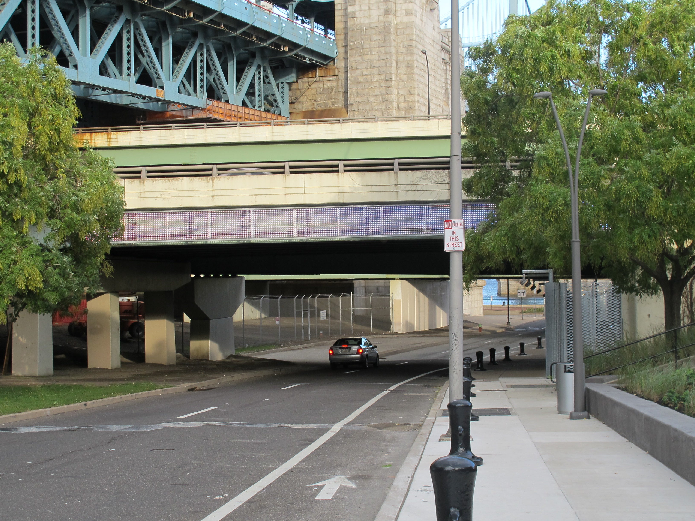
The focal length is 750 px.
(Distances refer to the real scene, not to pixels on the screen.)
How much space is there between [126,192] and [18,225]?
8.34 metres

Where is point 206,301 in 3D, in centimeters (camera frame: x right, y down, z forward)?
(-676, 196, 3586)

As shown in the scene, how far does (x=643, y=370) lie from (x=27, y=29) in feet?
137

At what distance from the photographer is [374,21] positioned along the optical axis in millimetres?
60362

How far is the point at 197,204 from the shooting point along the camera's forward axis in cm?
2554

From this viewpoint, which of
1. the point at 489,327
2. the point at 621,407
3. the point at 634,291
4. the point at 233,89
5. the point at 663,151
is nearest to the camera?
the point at 621,407

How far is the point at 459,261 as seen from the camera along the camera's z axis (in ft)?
39.5

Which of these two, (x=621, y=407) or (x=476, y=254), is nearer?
(x=621, y=407)

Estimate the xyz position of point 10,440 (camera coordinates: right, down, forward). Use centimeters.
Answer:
(-556, 296, 1228)

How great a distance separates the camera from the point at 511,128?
73.1 feet

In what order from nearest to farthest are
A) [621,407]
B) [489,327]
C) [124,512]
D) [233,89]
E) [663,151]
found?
1. [124,512]
2. [621,407]
3. [663,151]
4. [233,89]
5. [489,327]

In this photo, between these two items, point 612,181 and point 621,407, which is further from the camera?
point 612,181

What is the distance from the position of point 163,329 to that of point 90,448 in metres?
21.8

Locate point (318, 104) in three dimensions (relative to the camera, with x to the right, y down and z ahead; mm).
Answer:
(-2493, -13653, 65295)

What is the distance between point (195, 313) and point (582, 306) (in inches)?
781

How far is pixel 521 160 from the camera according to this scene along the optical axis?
891 inches

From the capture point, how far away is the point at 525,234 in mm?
19301

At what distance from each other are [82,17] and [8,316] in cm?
2823

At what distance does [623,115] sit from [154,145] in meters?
18.6

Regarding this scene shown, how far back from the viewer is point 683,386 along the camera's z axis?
40.1 ft

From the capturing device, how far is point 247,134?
1190 inches

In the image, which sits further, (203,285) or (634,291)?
(203,285)

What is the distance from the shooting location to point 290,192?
2530 centimetres
